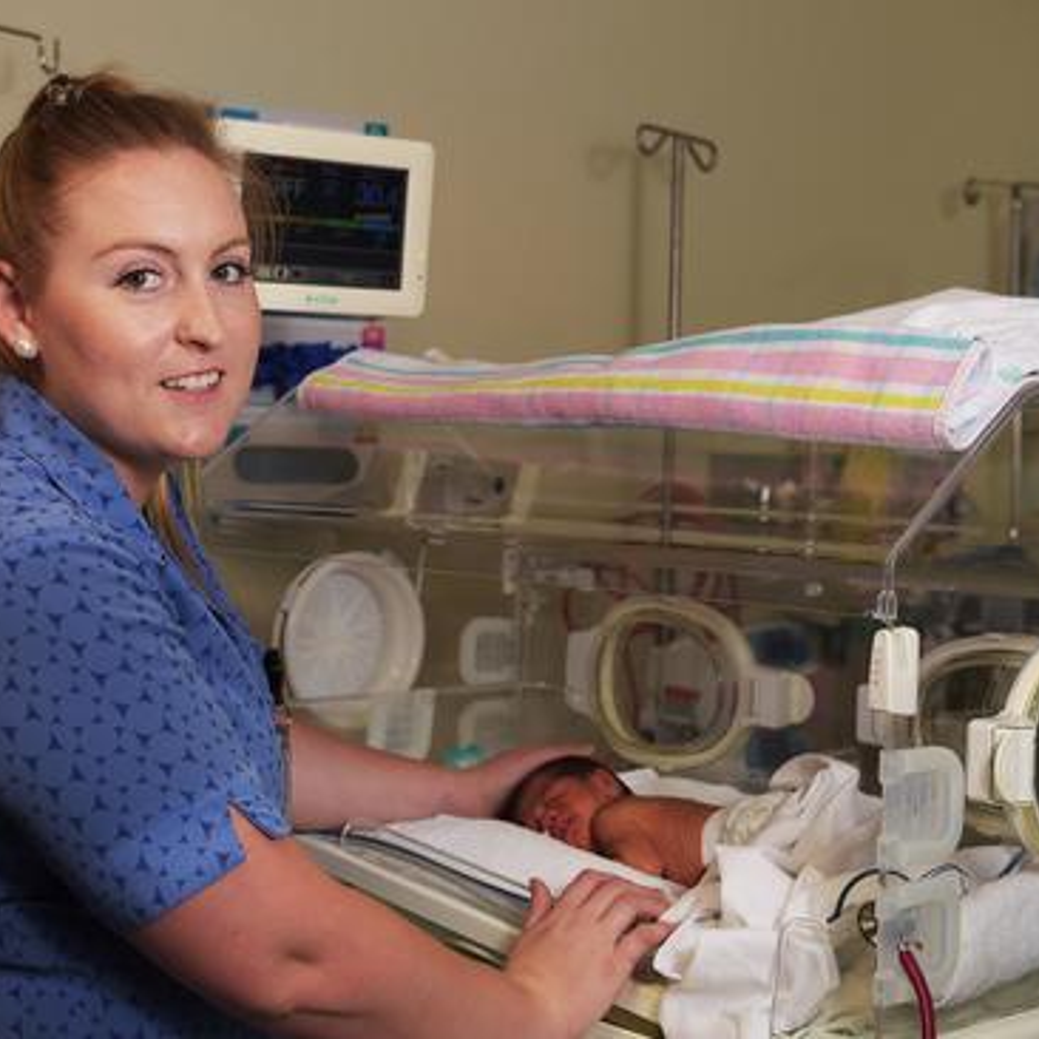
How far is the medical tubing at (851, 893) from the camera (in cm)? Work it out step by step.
Opposite edges: (882, 869), (828, 925)
Physical span ~ 6.0 cm
Span in pixels = sqrt((882 - 828)**2 + (925 - 869)**2) = 78 px
Focal length ~ 1760 px
Distance = focal length * physical span / span in pixels = 1760 * 6.0 / 78 = 135.4 cm
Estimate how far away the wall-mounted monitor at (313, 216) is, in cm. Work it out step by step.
Opposite edges: (230, 148), (433, 148)
Physical span ~ 25.9 cm
Span in pixels = 433 - 230 = 203 px
Distance = focal length * physical span / span in pixels = 1760 * 25.9 / 203 = 224.6 cm
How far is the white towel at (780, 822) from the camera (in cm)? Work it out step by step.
Opposite edges: (706, 825), (879, 825)
Physical span ~ 15.8 cm
Span in pixels = 879 - 706 = 173 px
Distance = focal length * physical span / span in pixels = 1760 * 15.8 / 173 = 160.7 cm
